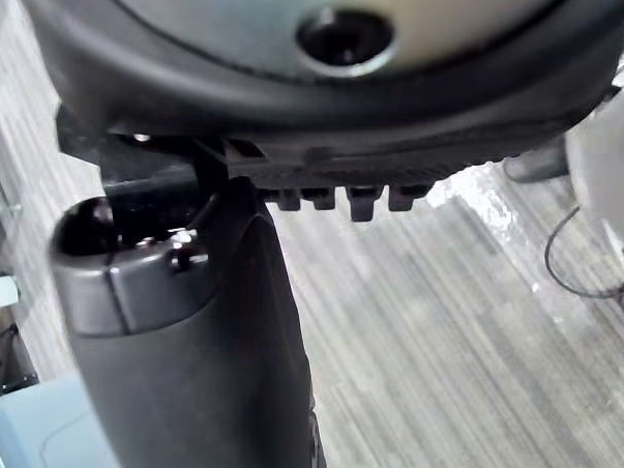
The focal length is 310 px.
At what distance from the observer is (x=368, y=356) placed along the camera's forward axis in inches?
31.40

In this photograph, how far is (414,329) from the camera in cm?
72.0

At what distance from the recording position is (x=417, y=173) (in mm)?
84

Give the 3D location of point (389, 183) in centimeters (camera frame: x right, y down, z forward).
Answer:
(2.3, -1.5, 9.3)

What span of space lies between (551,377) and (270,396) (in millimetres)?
771

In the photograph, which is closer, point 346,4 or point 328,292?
point 346,4

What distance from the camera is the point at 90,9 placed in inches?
1.76

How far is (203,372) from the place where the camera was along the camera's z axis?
0.054 meters

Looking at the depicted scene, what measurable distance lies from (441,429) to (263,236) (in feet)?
2.918

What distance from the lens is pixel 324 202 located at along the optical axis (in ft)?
0.362

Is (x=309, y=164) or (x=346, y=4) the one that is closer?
(x=346, y=4)

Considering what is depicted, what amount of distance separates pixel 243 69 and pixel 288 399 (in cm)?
6.7

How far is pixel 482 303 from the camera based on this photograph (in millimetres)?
641

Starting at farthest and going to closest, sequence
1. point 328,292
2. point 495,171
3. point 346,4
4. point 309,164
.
point 328,292 → point 495,171 → point 309,164 → point 346,4

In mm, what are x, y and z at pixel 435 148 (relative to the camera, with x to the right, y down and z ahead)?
(25, -18, 65)

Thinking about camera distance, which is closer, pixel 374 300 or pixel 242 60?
pixel 242 60

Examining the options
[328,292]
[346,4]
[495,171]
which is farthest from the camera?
[328,292]

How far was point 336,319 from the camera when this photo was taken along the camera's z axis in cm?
81.8

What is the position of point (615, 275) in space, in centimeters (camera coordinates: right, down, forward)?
(52.4, 7.3, 53.6)

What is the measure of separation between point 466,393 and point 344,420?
0.368m

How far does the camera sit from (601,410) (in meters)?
0.585

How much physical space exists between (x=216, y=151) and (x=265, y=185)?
27 millimetres

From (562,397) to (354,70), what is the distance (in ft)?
2.698
